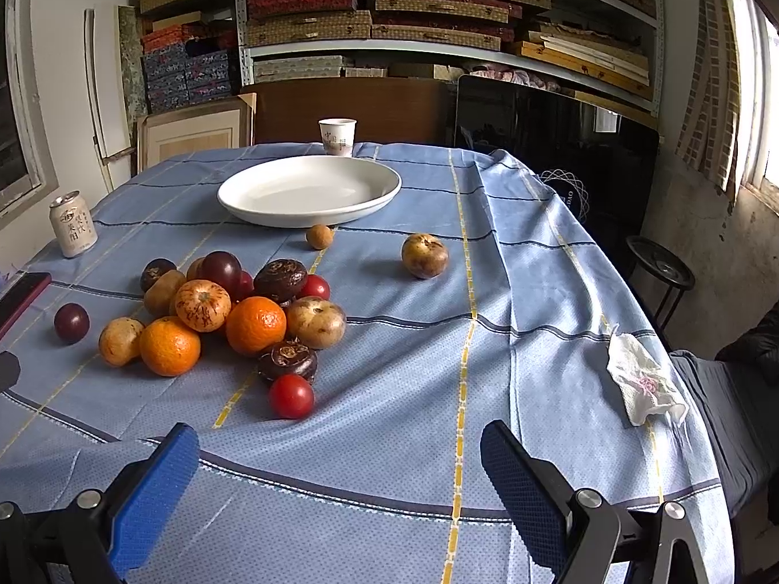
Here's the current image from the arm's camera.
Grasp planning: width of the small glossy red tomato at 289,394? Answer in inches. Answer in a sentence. The estimated width of the small glossy red tomato at 289,394 is 1.1 in.
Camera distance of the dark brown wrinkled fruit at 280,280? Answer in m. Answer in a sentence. The distance from the camera to the dark brown wrinkled fruit at 280,280 is 0.267 m.
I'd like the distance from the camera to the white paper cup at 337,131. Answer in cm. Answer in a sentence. The distance between the lens and the white paper cup at 337,131 is 59.8 cm.
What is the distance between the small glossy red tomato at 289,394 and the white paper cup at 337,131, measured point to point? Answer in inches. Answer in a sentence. The 3D distance between the small glossy red tomato at 289,394 and the white paper cup at 337,131 comes to 22.5 in.
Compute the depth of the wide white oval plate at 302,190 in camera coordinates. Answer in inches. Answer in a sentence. In this image, the depth of the wide white oval plate at 302,190 is roughly 20.2 in.
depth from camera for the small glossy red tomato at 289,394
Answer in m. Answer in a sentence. The depth of the small glossy red tomato at 289,394 is 0.205 m.
